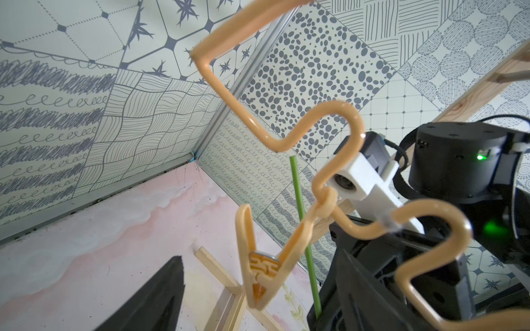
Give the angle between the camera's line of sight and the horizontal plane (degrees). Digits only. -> 22
